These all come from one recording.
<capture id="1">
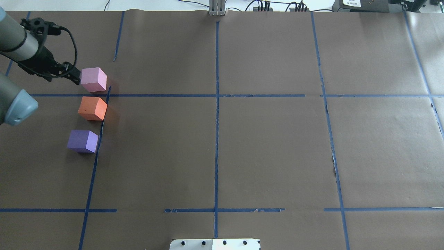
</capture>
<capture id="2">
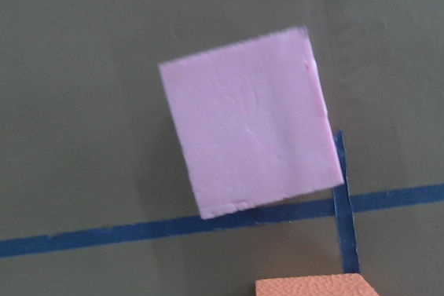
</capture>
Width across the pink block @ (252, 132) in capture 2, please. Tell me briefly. To grasp the pink block @ (252, 132) in capture 2, the gripper must open about 0.060 metres.
